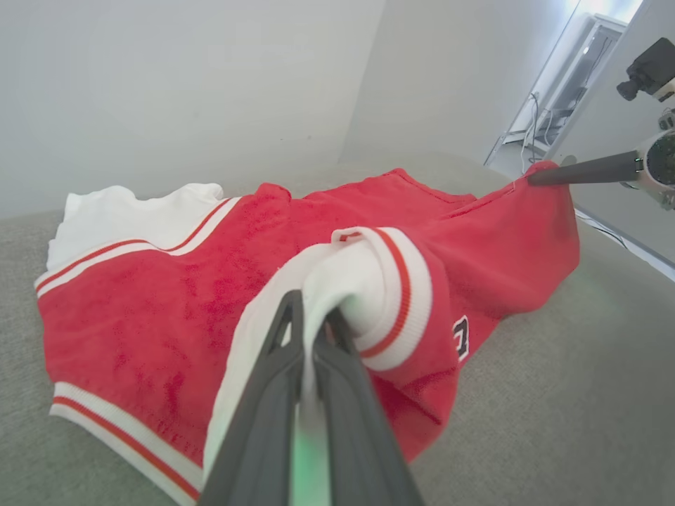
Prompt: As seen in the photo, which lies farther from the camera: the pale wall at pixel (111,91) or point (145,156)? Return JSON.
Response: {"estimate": "point (145,156)"}

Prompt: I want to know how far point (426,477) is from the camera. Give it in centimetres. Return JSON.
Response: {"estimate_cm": 17.2}

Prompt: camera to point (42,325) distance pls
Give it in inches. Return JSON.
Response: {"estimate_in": 6.8}

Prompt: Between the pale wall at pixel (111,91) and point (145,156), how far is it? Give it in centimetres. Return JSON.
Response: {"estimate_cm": 9.1}

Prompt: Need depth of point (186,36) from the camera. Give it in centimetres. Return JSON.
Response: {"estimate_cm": 40.5}

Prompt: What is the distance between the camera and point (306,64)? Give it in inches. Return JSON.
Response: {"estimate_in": 21.7}

